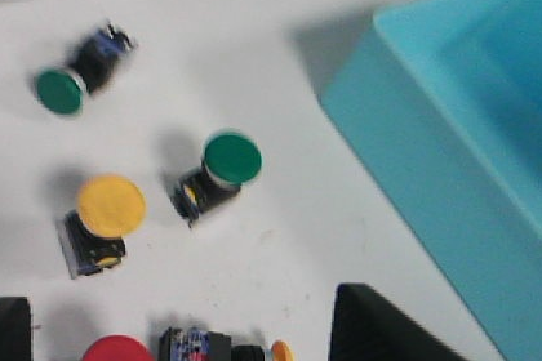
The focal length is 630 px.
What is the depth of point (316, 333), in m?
0.428
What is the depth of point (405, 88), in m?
0.441
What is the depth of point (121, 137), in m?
0.456
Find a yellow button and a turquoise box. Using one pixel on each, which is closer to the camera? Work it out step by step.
Yellow button: pixel (111, 203), depth ≈ 34.1 cm
Turquoise box: pixel (470, 99), depth ≈ 59.5 cm
Depths: 34.1 < 59.5
Closer to the camera: yellow button
